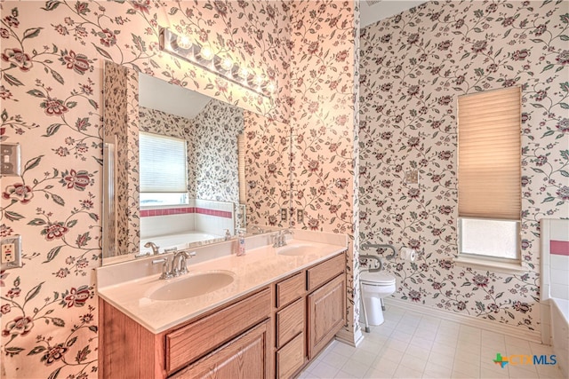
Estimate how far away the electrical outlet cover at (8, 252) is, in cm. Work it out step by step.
Edge pixels: (8, 243), (8, 262)
Real span ~ 7.1 cm
Apparent span = 262 - 243 = 19 px
Focal length ~ 250 px
Distance from the camera = focal length * real span / apparent span = 250 * 7.1 / 19 = 93.4 cm
